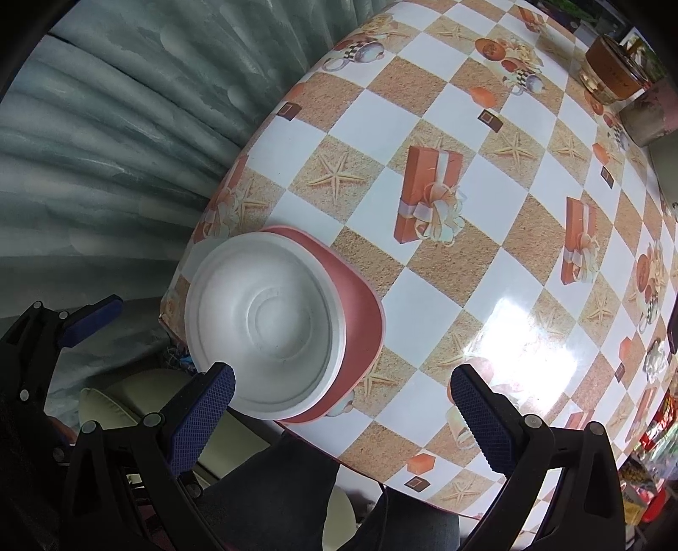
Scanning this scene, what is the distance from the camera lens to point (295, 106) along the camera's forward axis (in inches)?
8.29

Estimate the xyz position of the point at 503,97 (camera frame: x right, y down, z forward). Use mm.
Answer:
(166, -196, 177)

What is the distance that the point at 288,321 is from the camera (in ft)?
0.71

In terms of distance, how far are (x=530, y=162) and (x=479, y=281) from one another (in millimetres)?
132

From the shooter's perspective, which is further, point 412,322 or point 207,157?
point 207,157

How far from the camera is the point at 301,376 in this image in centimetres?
19.3

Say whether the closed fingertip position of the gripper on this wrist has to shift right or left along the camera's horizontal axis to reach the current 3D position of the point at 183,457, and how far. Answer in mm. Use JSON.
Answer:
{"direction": "left", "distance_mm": 51}

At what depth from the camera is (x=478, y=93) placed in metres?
0.18

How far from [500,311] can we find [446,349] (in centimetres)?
5.8

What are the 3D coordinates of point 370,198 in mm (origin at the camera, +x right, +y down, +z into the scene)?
(23, -74, 208)

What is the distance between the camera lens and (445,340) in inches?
8.01

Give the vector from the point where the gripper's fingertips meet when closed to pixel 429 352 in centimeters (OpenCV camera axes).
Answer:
(7.1, 1.7, 7.7)

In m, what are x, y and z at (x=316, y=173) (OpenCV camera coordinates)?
(-0.022, -0.099, 0.213)

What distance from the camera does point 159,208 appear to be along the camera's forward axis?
54.0 cm

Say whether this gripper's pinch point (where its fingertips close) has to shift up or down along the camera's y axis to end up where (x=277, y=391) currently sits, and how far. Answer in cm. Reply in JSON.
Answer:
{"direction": "down", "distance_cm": 4.5}

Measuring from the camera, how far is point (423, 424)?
0.21m

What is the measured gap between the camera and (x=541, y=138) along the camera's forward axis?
17.4 cm

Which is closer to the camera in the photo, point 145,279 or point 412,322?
point 412,322

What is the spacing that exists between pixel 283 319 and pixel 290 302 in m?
0.02

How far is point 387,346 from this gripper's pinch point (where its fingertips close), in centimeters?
9.1

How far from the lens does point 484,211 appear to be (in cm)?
19.2

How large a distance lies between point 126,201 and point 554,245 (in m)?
0.76

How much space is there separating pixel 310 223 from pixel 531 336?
0.22 m

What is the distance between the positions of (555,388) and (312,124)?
1.160 feet

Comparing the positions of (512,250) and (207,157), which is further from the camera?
(207,157)
